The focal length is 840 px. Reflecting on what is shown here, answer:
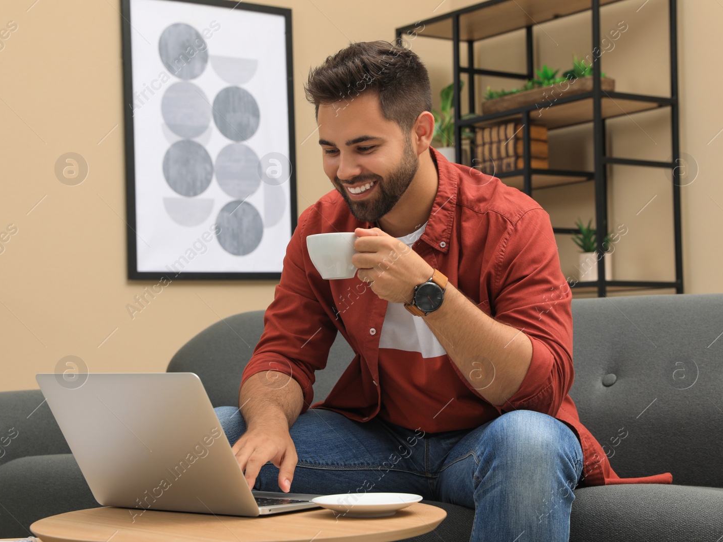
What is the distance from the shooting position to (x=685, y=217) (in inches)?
117

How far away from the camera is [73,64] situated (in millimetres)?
3153

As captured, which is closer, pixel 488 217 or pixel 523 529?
pixel 523 529

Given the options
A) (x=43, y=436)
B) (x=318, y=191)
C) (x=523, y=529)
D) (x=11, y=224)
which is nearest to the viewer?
(x=523, y=529)

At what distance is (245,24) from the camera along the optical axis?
3466 mm

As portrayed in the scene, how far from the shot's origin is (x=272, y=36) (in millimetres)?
3521

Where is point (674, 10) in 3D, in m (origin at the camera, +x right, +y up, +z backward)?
(1.12, 0.93, -2.97)

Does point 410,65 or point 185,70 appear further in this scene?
point 185,70

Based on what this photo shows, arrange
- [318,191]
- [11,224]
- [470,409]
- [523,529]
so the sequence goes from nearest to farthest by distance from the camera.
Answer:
[523,529] < [470,409] < [11,224] < [318,191]

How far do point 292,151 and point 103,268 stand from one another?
92 centimetres

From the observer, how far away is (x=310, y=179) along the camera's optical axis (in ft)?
11.9

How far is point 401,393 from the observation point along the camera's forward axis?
1574 mm

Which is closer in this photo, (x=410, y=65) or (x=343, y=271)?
(x=343, y=271)

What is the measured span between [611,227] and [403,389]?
6.31ft

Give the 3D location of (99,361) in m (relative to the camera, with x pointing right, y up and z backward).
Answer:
(-0.97, -0.34, -3.12)

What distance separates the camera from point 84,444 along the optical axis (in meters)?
1.18

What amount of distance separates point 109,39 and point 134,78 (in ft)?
0.55

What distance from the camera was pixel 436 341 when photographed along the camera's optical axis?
60.0 inches

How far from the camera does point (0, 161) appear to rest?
300cm

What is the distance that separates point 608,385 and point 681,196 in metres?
1.39

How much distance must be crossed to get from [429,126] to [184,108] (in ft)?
6.30

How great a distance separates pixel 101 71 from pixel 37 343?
3.44ft

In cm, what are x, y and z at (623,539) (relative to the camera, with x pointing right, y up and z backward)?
(41, -42, -129)
